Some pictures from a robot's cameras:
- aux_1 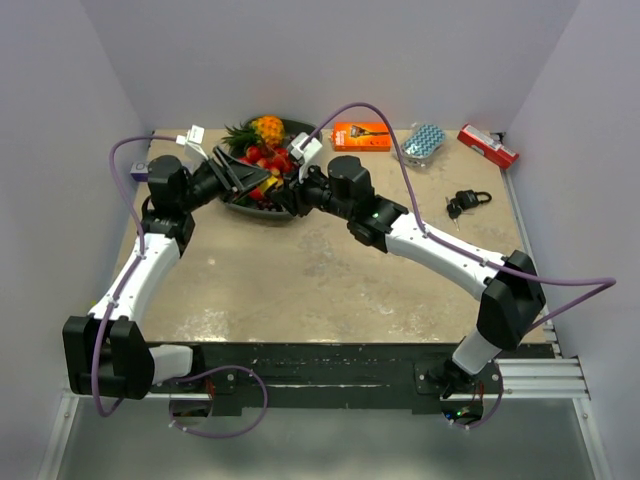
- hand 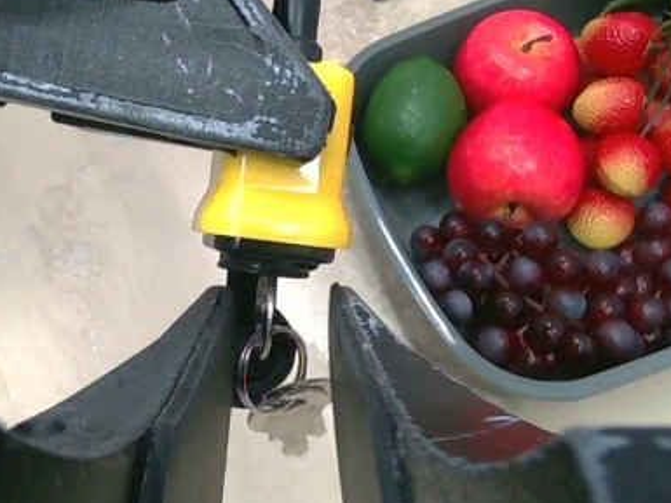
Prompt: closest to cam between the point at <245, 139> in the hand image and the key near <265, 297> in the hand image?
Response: point at <245, 139> in the hand image

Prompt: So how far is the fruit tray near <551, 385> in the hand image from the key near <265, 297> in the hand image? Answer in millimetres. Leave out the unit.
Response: 247

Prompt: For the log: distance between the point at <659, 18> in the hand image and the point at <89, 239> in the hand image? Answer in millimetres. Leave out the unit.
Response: 407

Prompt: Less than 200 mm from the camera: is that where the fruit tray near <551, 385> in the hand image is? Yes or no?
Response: no

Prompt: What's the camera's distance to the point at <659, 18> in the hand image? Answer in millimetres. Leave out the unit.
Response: 447

